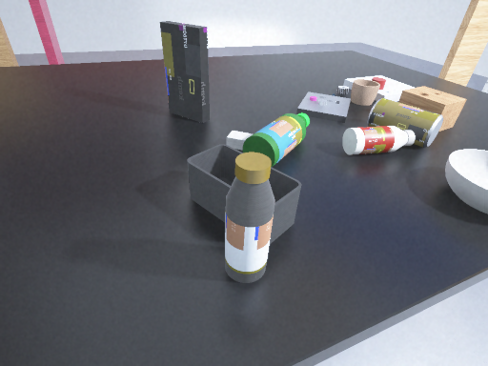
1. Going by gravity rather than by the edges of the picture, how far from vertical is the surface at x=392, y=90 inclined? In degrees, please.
89°
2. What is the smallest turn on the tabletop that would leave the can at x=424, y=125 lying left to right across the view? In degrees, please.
46°
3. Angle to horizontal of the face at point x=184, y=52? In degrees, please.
90°
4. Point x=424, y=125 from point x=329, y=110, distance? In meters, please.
0.203 meters
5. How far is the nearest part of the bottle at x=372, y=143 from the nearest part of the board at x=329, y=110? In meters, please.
0.105 meters
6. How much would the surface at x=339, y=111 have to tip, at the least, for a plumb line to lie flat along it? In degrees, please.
89°
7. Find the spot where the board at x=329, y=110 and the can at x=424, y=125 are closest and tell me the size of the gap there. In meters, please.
0.048 meters
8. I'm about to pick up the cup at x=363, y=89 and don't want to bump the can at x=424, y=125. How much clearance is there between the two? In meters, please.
0.110 meters
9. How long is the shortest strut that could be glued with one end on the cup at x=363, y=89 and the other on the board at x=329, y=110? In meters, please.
0.016 meters
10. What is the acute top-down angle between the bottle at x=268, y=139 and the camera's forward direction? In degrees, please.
32°
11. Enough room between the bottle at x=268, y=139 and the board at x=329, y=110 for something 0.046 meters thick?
yes
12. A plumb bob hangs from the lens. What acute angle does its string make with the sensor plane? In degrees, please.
35°
